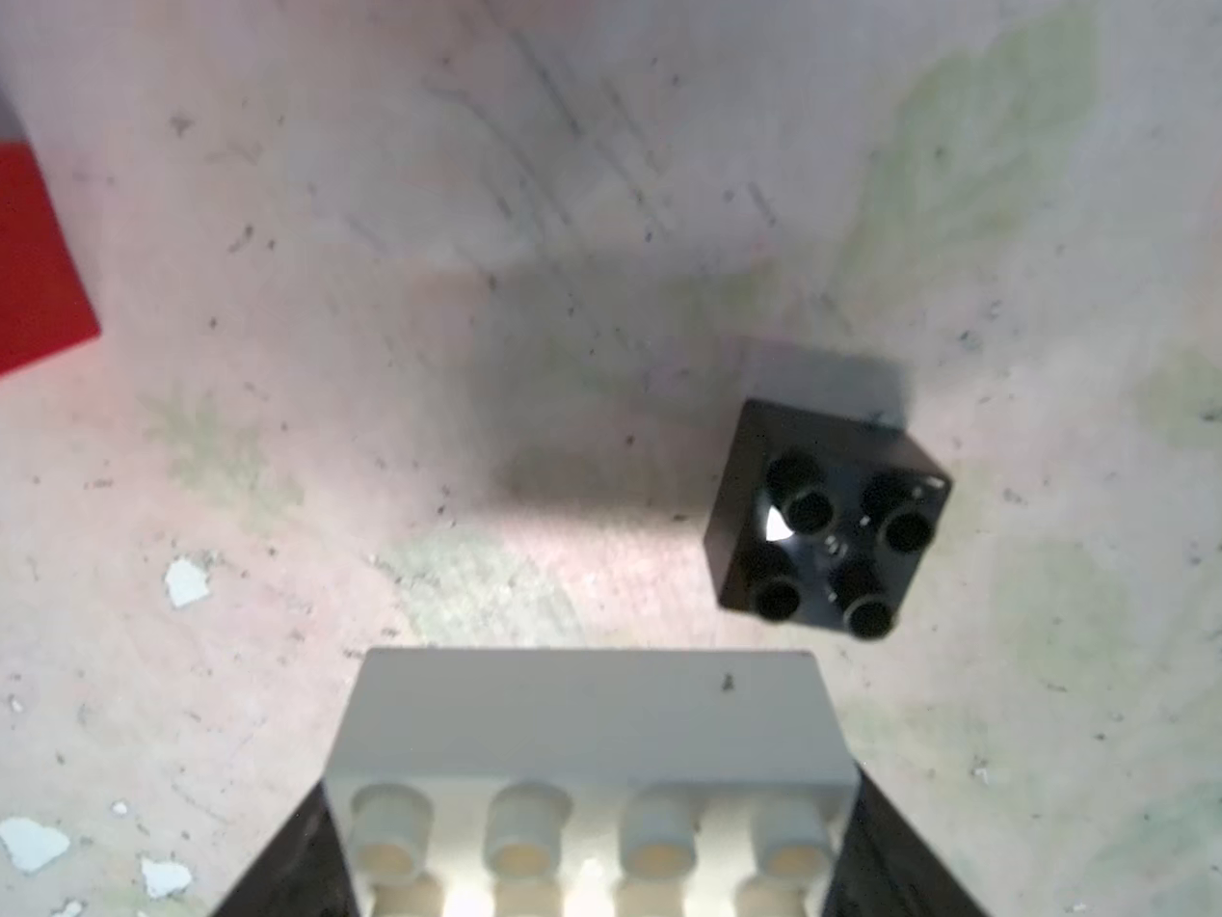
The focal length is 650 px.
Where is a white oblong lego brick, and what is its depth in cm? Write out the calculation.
Position in the image: (388, 837)
Edge pixels: (383, 884), (396, 785)
Size in pixels = √((396 − 383)² + (884 − 785)²) = 100 px
Actual size ≈ 1.1 cm
Distance = focal length × actual size ÷ size in pixels = 650 × 1.1 ÷ 100 = 7.2 cm
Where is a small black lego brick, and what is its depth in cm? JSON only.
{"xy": [832, 488], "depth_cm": 10.4}
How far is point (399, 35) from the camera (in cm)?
10.3
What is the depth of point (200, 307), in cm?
12.0
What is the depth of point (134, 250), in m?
0.117
